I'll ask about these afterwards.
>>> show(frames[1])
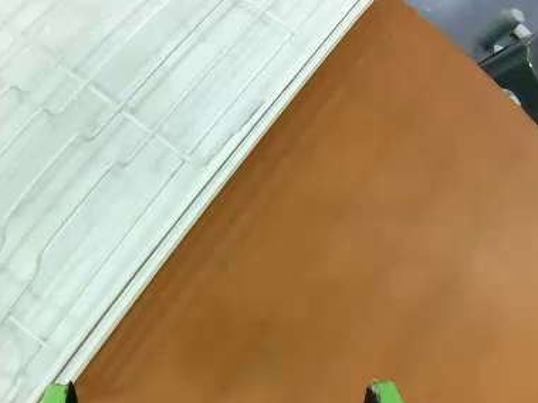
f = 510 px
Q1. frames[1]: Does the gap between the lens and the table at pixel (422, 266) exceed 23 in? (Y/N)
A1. N

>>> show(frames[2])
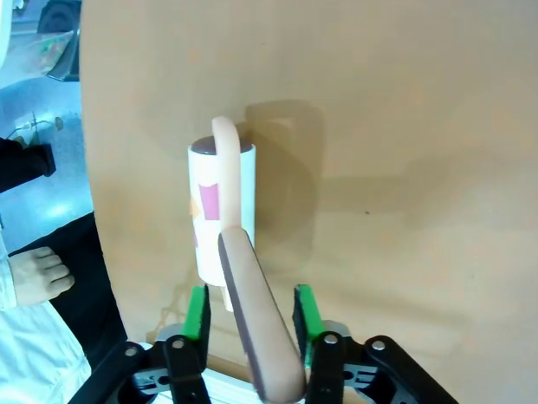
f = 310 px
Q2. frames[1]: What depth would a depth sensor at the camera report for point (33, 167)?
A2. 10.9 in

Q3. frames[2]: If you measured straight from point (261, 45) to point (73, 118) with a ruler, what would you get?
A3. 50.1 in

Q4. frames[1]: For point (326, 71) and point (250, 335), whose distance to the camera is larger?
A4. Point (326, 71)

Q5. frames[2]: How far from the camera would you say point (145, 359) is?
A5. 3.7 in

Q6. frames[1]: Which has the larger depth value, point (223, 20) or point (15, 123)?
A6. Point (223, 20)

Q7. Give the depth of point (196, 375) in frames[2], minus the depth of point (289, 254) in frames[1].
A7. -8.5 in

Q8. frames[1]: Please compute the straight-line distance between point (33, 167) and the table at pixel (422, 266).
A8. 9.7 in

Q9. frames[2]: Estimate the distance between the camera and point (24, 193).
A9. 55.2 in

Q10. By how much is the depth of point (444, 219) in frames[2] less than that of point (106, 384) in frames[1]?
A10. 3.1 in

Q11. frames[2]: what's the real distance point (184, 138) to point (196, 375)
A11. 7.3 in

